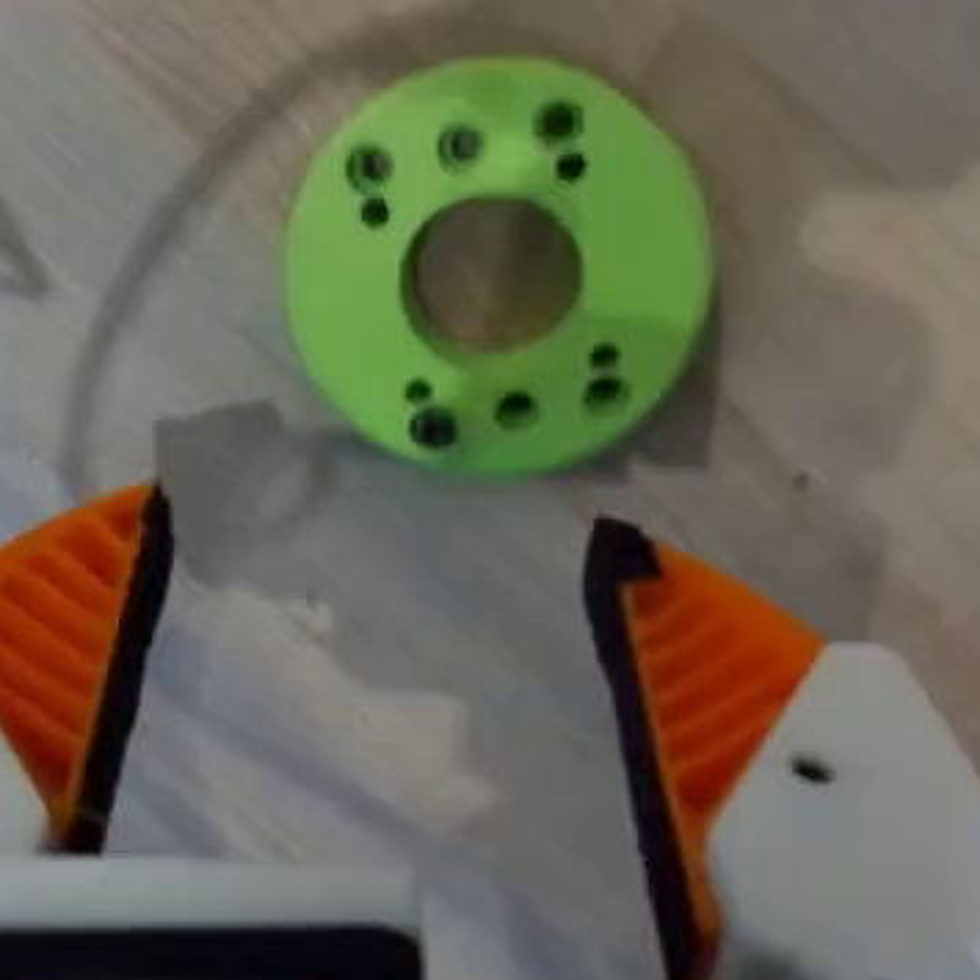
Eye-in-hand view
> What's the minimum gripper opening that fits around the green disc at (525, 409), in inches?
3.4 inches.
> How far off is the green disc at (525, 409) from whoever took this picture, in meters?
0.222 meters.
